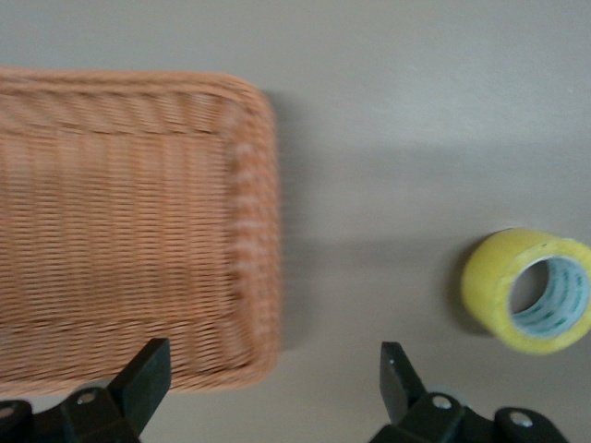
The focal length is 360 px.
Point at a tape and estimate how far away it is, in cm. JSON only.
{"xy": [548, 327], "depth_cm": 33.7}
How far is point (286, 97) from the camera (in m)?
0.307
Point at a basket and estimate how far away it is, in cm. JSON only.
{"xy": [140, 211], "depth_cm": 31.6}
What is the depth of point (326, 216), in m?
0.331
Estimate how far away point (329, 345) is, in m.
0.359
